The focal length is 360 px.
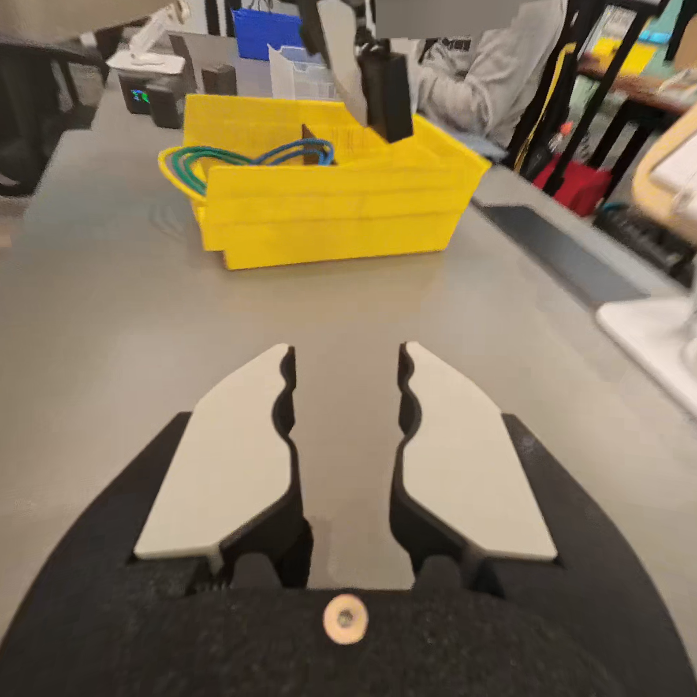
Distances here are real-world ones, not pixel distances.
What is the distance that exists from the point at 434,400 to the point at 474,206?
56.6 centimetres

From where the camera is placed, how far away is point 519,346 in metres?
0.35

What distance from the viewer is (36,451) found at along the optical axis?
214mm

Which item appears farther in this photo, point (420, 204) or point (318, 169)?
point (420, 204)

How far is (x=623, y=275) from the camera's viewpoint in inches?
18.97

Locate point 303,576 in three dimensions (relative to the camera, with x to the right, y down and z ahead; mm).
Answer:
(-24, 124, 184)

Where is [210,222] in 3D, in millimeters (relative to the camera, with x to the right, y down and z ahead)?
(-122, -110, 326)

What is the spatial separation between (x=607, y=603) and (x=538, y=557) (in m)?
0.01

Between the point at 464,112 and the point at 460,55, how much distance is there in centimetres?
18.5

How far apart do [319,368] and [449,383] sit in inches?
7.80

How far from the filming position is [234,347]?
298 mm

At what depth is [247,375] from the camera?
106 mm

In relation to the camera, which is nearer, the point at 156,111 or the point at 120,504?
the point at 120,504

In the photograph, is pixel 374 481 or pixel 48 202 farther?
pixel 48 202

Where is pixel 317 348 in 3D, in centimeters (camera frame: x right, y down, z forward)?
(-2.7, 0.1, 31.0)

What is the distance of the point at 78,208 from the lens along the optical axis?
16.57 inches

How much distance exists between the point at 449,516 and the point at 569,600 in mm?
21

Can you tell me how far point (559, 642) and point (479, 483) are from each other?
0.096 feet

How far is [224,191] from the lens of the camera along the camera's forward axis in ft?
1.01

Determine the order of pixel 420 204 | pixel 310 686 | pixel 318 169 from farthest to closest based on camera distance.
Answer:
pixel 420 204 > pixel 318 169 > pixel 310 686

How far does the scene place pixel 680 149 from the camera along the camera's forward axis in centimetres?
32.1

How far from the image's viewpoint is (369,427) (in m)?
0.26

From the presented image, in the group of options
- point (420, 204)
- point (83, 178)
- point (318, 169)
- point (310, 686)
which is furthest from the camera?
point (83, 178)
